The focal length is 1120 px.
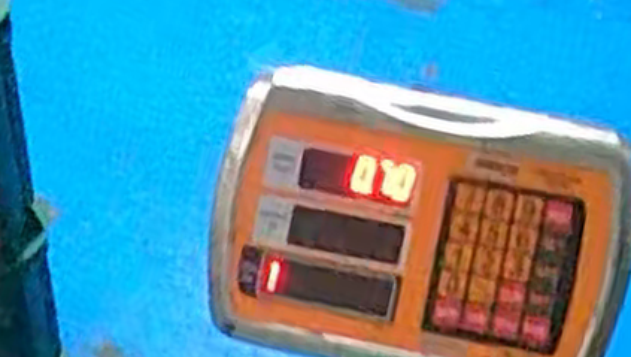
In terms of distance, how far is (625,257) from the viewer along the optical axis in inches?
26.30

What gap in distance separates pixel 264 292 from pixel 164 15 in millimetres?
1245

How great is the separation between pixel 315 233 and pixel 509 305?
0.121 m

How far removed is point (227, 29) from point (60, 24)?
0.290 meters

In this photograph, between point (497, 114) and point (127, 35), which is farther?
point (127, 35)

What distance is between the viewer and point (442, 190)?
66.3 centimetres

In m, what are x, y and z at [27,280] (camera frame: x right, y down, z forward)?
(-0.275, 0.097, 1.064)

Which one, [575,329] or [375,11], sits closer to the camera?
[575,329]

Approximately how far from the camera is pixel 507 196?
660mm

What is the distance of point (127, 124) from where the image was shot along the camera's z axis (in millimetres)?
1915

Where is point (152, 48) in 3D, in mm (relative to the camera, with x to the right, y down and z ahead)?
(-271, -217, 1868)

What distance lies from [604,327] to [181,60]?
1.300 meters

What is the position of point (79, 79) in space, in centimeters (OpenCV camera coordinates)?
(-40.2, -16.8, 190.6)

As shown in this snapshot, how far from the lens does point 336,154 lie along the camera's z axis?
0.659 metres

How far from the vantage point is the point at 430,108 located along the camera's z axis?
668mm

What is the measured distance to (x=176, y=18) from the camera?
184.6 centimetres

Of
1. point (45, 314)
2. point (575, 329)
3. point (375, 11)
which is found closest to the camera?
point (575, 329)

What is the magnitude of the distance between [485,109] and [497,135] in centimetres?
1.7

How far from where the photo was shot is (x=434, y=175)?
0.663 m

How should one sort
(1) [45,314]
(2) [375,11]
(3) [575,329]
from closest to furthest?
1. (3) [575,329]
2. (1) [45,314]
3. (2) [375,11]

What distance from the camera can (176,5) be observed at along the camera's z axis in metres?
1.842

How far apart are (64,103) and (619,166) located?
55.36 inches

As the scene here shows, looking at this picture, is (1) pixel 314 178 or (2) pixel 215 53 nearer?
(1) pixel 314 178
